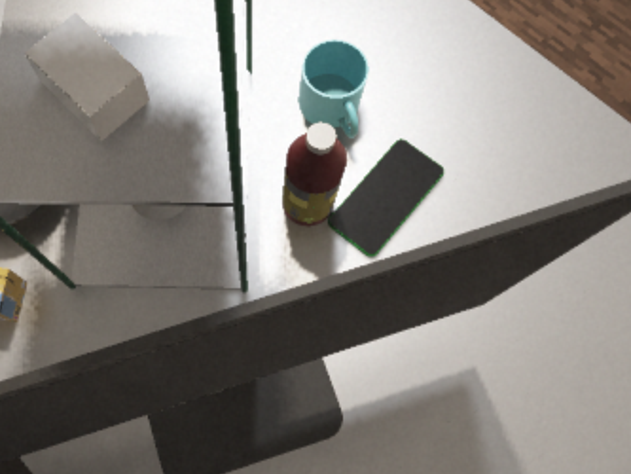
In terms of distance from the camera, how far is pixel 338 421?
2.479ft

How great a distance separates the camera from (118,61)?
1.654 ft

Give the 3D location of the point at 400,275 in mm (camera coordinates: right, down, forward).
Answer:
(47, 22, 378)

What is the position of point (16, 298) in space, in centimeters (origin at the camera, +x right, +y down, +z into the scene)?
(-36.9, 7.5, 74.9)

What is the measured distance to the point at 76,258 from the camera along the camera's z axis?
78.9 centimetres

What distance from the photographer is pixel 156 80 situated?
550mm

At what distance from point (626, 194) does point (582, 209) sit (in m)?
0.026

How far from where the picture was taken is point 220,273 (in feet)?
2.625

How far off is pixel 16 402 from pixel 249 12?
569 millimetres

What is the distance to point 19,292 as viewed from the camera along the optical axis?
0.759 m

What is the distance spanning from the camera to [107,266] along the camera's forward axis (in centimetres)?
78.9

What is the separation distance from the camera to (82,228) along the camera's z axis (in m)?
0.802
